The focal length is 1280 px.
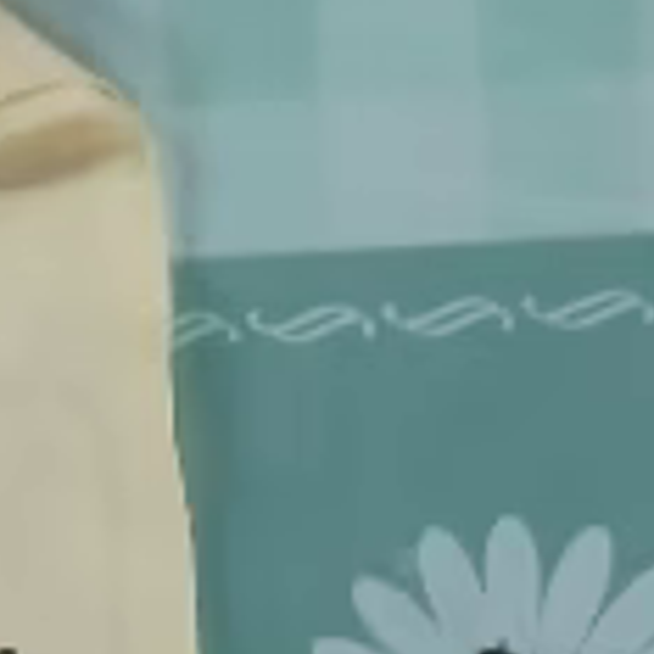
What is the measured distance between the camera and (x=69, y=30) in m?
0.344

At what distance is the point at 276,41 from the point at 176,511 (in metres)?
0.126

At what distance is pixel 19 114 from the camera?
0.344 metres

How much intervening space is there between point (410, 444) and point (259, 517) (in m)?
0.045

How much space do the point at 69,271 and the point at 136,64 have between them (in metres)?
0.057

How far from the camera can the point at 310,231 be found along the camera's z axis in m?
0.340

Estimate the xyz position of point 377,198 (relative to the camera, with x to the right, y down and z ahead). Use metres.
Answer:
(0.013, -0.033, 0.340)

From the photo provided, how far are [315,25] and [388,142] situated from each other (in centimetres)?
3.6

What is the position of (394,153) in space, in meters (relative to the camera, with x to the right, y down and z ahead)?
(0.017, -0.045, 0.340)

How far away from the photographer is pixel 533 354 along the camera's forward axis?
337 mm

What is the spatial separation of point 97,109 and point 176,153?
0.024m

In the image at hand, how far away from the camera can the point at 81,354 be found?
1.121 ft

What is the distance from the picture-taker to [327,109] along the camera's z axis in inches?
13.42

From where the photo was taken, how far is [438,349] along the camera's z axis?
1.110ft

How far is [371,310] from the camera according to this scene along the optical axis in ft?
1.112

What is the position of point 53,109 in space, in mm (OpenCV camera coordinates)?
(-73, -58, 344)

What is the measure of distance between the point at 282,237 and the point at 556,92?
7.9cm

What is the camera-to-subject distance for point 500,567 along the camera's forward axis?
0.336 m
